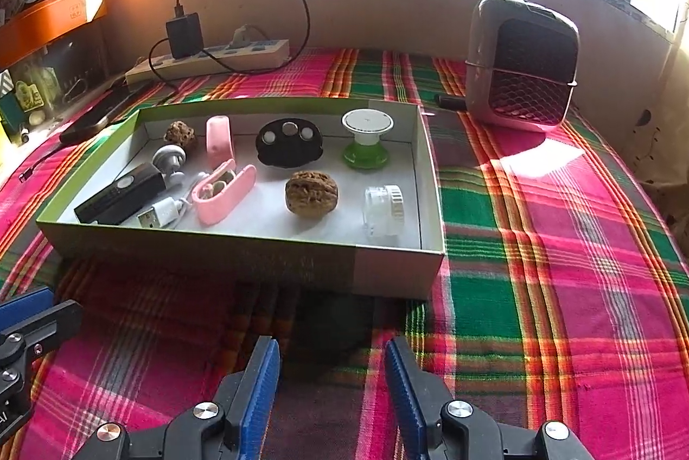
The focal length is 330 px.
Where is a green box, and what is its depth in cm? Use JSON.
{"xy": [244, 254], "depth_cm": 14.6}
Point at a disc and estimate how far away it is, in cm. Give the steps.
Location: (288, 142)
Opposite edges: (255, 143), (323, 143)
Size in pixels = 323 − 255 = 68 px
True size ≈ 4.7 cm
Distance = focal length × true size ÷ size in pixels = 330 × 4.7 ÷ 68 = 22.8 cm
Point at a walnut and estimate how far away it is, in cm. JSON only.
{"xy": [179, 133], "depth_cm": 22.2}
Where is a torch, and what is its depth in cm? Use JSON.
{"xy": [122, 195], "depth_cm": 18.2}
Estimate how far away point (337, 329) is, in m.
0.151
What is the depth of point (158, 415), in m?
0.122
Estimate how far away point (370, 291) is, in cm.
15.6
